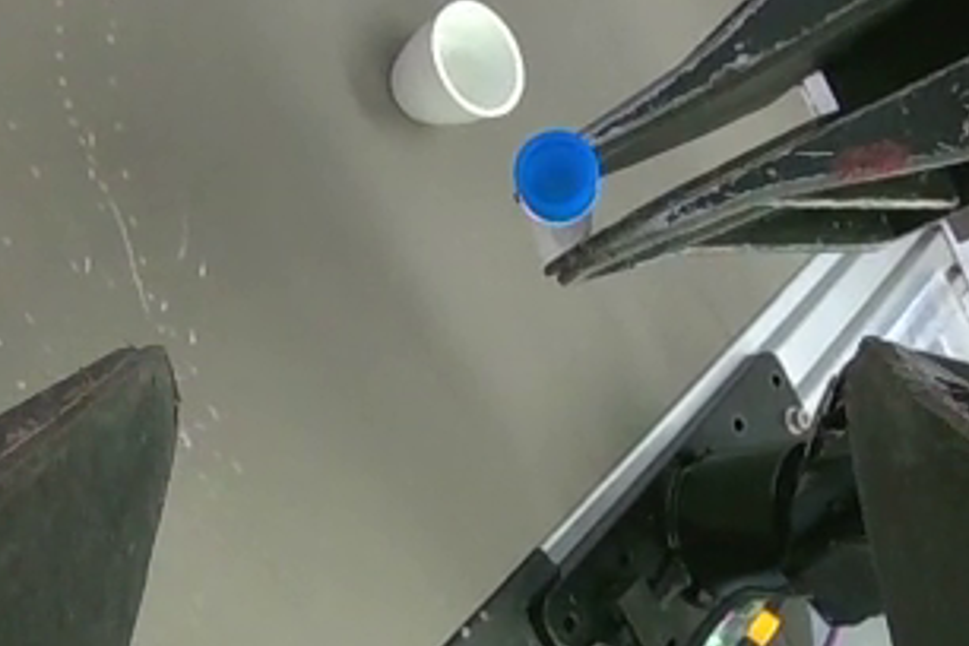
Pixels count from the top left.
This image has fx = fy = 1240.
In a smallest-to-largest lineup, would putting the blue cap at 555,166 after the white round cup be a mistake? yes
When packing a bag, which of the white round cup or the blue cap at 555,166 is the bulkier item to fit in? the white round cup
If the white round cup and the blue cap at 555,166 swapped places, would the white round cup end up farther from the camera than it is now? no
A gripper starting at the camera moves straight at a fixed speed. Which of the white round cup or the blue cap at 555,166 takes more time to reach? the white round cup
